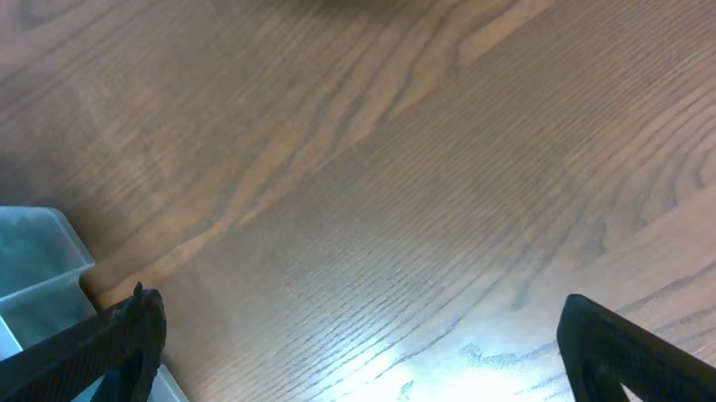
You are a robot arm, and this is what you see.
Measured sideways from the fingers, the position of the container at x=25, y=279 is twenty-four centimetres to the left.
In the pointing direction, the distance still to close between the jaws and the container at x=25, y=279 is fifteen centimetres.
